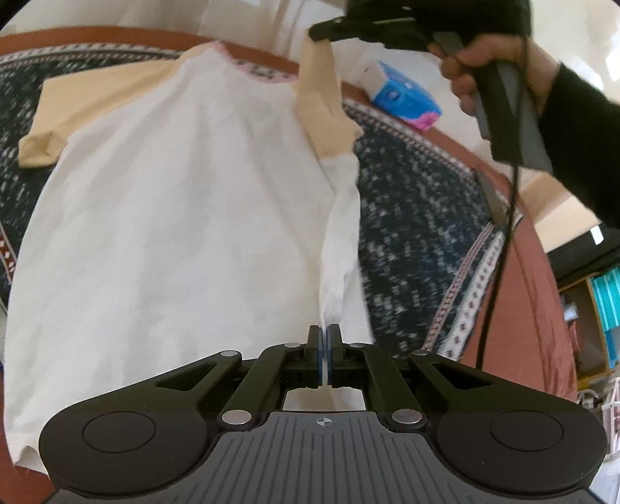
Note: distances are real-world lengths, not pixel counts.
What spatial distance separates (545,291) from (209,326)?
2.055 feet

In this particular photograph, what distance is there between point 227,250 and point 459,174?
17.54 inches

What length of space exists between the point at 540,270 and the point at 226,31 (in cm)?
77.8

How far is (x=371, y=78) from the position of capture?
16.88 inches

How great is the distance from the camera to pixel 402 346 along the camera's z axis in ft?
0.74

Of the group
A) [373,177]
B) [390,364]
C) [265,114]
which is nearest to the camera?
[390,364]

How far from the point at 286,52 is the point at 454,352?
1.668 ft

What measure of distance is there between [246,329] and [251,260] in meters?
0.05

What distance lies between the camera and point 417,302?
0.849 ft

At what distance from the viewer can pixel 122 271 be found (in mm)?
143

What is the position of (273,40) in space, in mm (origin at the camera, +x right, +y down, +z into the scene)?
(-74, -368, 377)

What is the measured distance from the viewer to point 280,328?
18.4cm

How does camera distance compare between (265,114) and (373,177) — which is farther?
(373,177)

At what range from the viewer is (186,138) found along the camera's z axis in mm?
206

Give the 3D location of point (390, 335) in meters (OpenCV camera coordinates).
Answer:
(0.060, 0.062, 0.227)

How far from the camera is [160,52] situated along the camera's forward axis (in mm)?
251

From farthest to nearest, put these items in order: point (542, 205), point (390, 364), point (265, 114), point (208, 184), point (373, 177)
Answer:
point (542, 205) → point (373, 177) → point (265, 114) → point (208, 184) → point (390, 364)

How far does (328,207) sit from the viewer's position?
0.25 meters

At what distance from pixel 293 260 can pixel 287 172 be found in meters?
0.09

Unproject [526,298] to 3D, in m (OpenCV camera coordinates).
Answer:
(0.360, 0.066, 0.400)

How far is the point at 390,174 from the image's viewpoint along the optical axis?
1.104ft

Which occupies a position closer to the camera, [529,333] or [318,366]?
[318,366]

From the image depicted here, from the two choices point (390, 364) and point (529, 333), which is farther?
point (529, 333)
